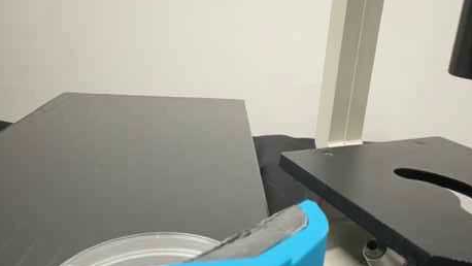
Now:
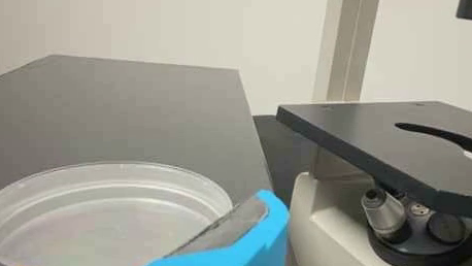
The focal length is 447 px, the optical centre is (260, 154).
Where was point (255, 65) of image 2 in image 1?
[263, 86]
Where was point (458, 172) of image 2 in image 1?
[452, 231]
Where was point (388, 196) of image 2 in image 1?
[387, 249]
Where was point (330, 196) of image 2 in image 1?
[335, 237]
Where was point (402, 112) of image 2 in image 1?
[403, 154]
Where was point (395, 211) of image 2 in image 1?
[396, 261]
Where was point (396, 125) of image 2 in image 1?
[396, 172]
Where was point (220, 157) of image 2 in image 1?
[225, 210]
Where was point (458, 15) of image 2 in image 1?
[450, 72]
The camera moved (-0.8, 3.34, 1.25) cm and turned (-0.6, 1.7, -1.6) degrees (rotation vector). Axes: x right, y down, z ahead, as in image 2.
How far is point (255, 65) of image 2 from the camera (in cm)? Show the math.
Same point in image 1: (263, 86)
Lens distortion: small
Corrected for the turn = (263, 86) rotated by (0.6, -1.7, 1.6) degrees = (252, 81)
Disparity in y = 81 − 65 = 16 px
Pixels from centre = 81 − 154 = -73 px
Depth = (focal length × move down − pixels from centre × move ahead) / disparity = (447 × 3.34 − (-73) × 1.25) / 16 = (1492.98 − (-91.25)) / 16 = 1584.23 / 16 = 99.0 cm
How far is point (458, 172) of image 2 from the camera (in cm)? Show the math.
Same point in image 1: (452, 231)
Lens distortion: small
Corrected for the turn = (452, 231) rotated by (0.6, -1.7, 1.6) degrees = (434, 230)
Disparity in y = 230 − 172 = 58 px
Pixels from centre = 230 − 154 = 76 px
Depth = (focal length × move down − pixels from centre × move ahead) / disparity = (447 × 3.34 − 76 × 1.25) / 58 = (1492.98 − 95) / 58 = 1397.98 / 58 = 24.1 cm
